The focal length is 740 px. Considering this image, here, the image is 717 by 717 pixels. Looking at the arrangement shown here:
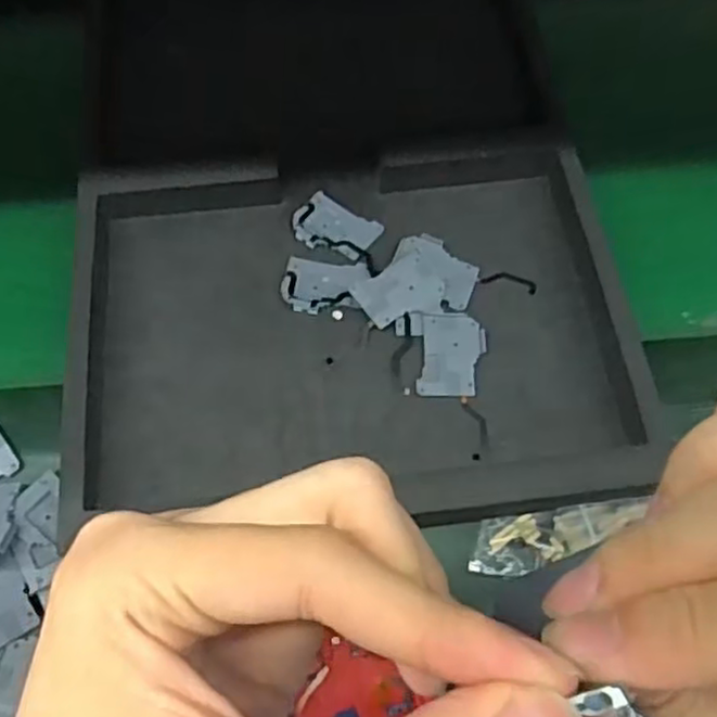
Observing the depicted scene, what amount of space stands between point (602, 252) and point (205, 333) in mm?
229

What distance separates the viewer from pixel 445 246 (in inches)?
17.56

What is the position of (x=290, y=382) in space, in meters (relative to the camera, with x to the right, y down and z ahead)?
(-0.037, 0.013, 0.407)

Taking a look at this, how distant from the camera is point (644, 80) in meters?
0.744

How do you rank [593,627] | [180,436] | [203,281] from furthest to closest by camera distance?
1. [203,281]
2. [180,436]
3. [593,627]

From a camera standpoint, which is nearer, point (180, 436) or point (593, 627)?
point (593, 627)

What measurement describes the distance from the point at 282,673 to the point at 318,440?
0.218 m

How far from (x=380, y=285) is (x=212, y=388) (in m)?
0.110

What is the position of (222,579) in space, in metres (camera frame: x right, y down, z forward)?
(-0.023, 0.038, 0.129)

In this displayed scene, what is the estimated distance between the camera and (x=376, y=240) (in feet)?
1.478

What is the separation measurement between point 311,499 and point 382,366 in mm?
261

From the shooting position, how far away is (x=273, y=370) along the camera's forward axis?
0.410 meters

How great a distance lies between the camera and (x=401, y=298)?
423mm

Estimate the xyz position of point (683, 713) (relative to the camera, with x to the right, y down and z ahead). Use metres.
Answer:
(0.058, 0.063, 0.135)

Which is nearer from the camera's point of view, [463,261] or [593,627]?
[593,627]

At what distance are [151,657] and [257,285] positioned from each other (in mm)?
316

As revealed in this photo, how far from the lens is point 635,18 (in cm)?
71.4

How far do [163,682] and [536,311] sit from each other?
33.7 centimetres

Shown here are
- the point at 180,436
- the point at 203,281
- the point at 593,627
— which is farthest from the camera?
the point at 203,281

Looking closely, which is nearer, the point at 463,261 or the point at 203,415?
the point at 203,415

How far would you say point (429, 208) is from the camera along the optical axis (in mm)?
462

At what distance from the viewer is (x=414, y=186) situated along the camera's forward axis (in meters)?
0.468

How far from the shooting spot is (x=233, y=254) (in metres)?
0.442
